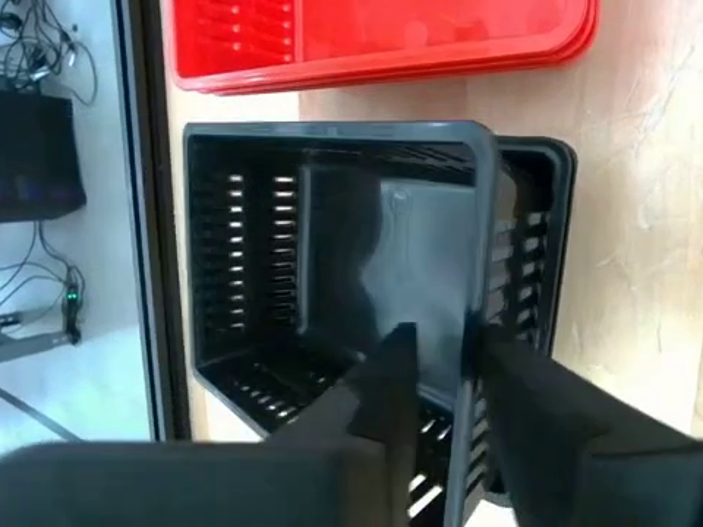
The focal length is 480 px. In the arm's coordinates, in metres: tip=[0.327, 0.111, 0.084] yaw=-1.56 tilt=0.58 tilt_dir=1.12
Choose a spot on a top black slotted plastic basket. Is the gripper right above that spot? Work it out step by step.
Top black slotted plastic basket: pixel (339, 256)
Going straight down, the gripper lands at: (514, 316)
Error right in the picture ≈ -0.095 m
Error up in the picture ≈ 0.013 m
Picture right, in the arm's axes = (cos(yaw), sin(yaw)) = (cos(-1.56), sin(-1.56)) = (0.011, -1.000)
Picture up, in the arm's axes = (-sin(yaw), cos(yaw)) = (1.000, 0.011)
Move = error right × picture right + error up × picture up = -0.095 × (0.011, -1.000) + 0.013 × (1.000, 0.011) = (0.012, 0.095) m
New position = tip + move = (0.327, 0.111) + (0.012, 0.095) = (0.339, 0.206) m
Distance to move = √(0.012² + 0.095²) = 0.096 m
Lined up (within 0.02 m)? 0.096 ≥ 0.02, so no
